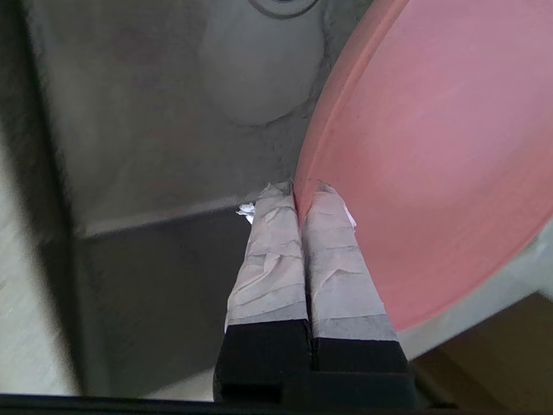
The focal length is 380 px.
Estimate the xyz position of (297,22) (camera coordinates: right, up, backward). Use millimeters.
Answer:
(23, 204, -417)

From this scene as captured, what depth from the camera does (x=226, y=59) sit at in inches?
15.44

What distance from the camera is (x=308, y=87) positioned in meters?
0.461

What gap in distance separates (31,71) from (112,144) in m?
0.091

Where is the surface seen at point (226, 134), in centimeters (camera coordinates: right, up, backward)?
(-5.7, 8.4, -42.7)

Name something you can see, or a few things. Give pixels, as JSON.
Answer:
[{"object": "plate", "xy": [454, 161]}]

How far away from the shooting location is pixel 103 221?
0.390 metres

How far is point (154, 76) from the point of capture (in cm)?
36.3

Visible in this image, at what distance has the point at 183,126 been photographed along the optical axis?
0.396 meters

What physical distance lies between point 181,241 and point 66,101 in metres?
0.178

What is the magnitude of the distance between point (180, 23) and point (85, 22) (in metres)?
0.084

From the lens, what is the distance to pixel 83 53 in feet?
1.064

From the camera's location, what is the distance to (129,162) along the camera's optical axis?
382 mm

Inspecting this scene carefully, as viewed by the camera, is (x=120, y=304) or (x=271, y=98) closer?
(x=120, y=304)

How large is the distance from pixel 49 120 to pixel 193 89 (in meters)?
0.140

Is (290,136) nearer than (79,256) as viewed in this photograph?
No

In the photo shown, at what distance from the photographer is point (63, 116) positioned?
33.4 cm
